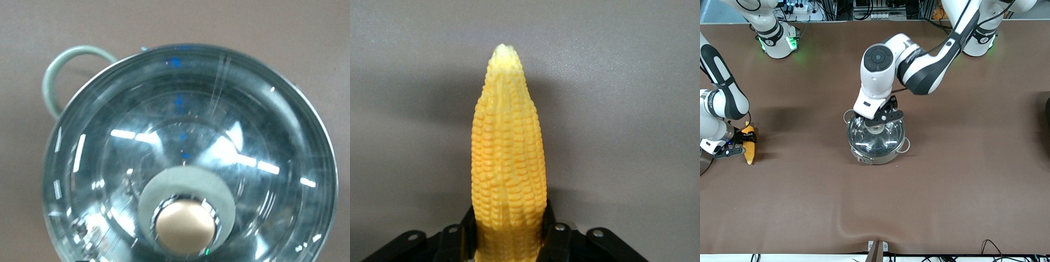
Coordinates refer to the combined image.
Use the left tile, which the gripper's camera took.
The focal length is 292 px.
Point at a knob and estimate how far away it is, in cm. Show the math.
Location: (186, 224)
Edges: (162, 209), (205, 247)
Size in pixels = √((205 − 162)² + (247 − 209)²) = 57 px
True size ≈ 3.6 cm
Distance from the camera = focal length × true size ÷ size in pixels = 292 × 3.6 ÷ 57 = 18.4 cm
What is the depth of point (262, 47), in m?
0.348
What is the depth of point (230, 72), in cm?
23.1
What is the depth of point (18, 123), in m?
0.358
